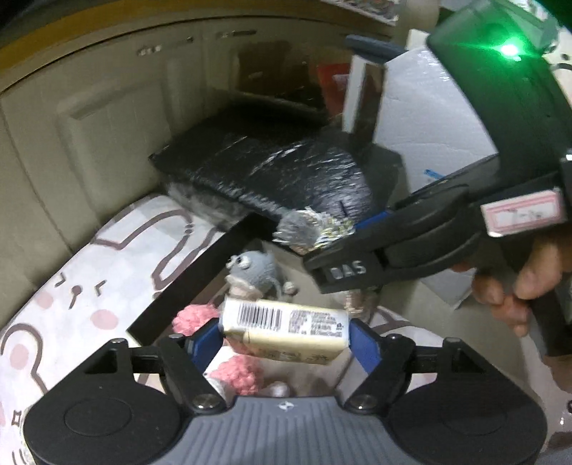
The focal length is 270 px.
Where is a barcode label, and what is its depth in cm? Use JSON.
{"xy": [253, 315], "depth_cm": 14.1}
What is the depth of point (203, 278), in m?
0.281
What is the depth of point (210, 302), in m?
0.302
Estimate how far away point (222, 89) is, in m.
0.419
